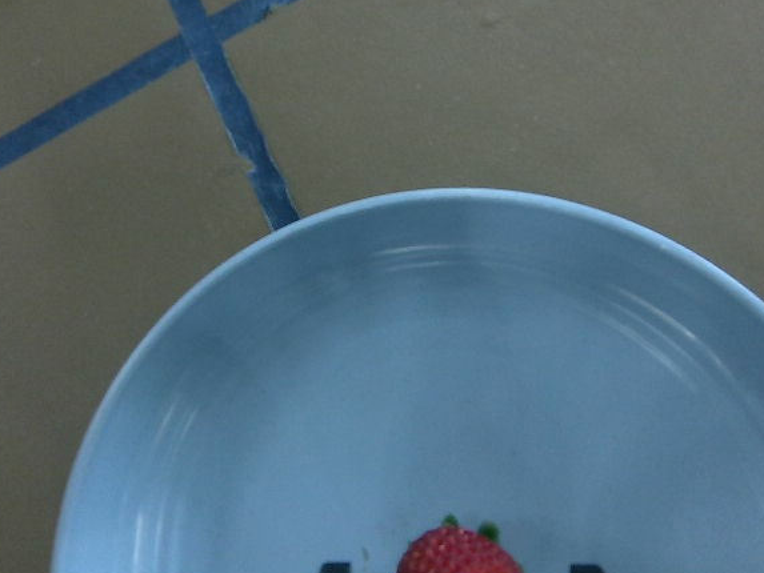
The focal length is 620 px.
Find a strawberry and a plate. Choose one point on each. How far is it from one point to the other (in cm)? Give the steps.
Strawberry: at (458, 559), depth ≈ 14.3 cm
Plate: at (447, 369), depth ≈ 16.4 cm
Difference across the image ≈ 4.0 cm
Depth difference = 16.4 - 14.3 = 2.1 cm
Straight-line distance = √(difference across the image² + depth difference²) = √(4.0² + 2.1²) = 4.5 cm
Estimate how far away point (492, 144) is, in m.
0.173
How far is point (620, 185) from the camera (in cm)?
16.6
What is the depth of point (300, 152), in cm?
18.2
